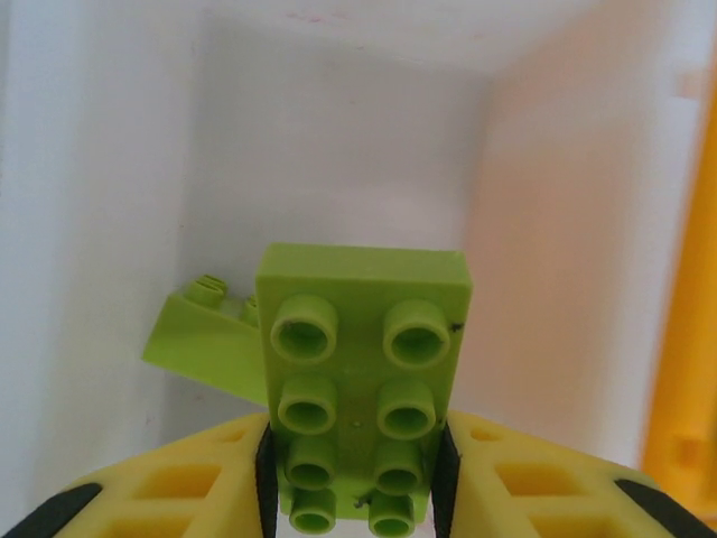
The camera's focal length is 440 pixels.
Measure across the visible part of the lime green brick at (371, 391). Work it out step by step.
Physical size ~ 3.0 cm
Endpoints: (267, 386), (449, 395)
Apparent size = sqrt((449 - 267)**2 + (395 - 386)**2) = 182 px
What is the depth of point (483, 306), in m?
0.14
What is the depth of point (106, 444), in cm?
14.6
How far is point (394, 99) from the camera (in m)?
0.15
